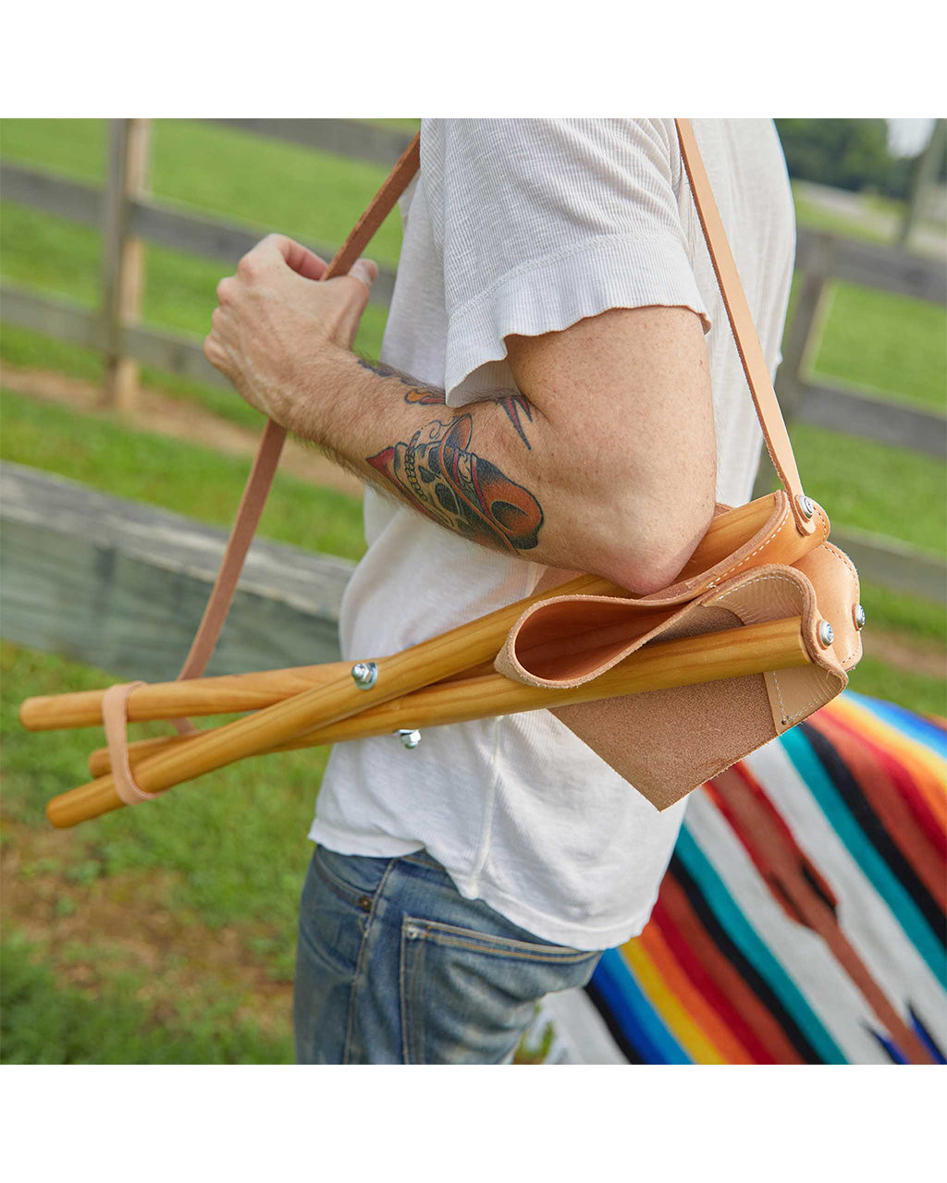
(1) Camera-to-leather loop at (121, 742) range?
Solution: Approximately 1.33 m
(2) Which is closer: the man at (482, 510), the leather shoulder strap at (276, 433)?
Solution: The man
(3) Compute the depth of the ribbed white t-shirt at (429, 581) in camera coordinates.
Solution: Approximately 1.20 m
